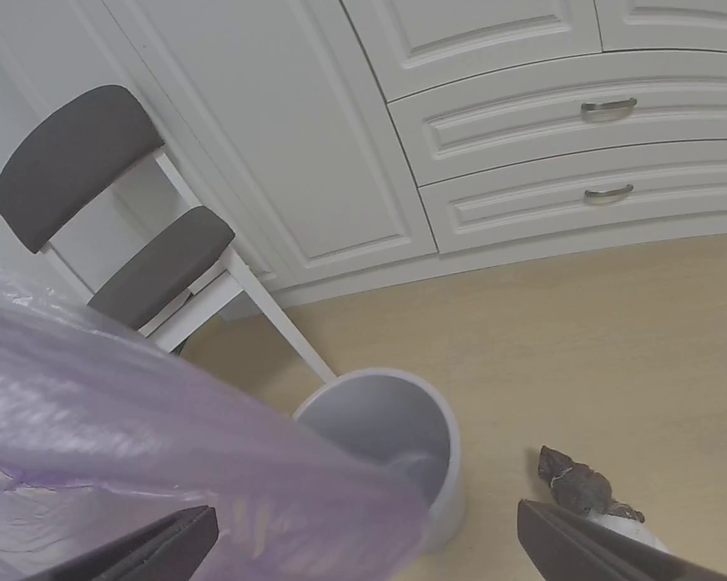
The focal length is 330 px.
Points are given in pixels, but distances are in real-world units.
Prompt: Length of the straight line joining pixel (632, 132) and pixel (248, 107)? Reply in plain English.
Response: The distance from pixel (632, 132) to pixel (248, 107) is 74.4 cm.

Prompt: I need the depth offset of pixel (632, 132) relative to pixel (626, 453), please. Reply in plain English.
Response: Behind pixel (626, 453), at a greater camera distance, sits pixel (632, 132), by 11.7 cm.

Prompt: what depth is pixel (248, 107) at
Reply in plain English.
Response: Relative to the camera, pixel (248, 107) sits at a depth of 60.9 cm.

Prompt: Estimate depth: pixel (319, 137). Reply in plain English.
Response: As far as I can tell, pixel (319, 137) is 64.0 cm from the camera.

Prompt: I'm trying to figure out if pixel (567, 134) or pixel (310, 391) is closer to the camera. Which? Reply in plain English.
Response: Of pixel (567, 134) and pixel (310, 391), the shallower in depth is pixel (567, 134).

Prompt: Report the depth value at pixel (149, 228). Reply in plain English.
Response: The scene depth at pixel (149, 228) is 85.1 cm.

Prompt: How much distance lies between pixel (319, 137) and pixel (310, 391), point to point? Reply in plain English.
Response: From pixel (319, 137) to pixel (310, 391) it is 55.7 cm.

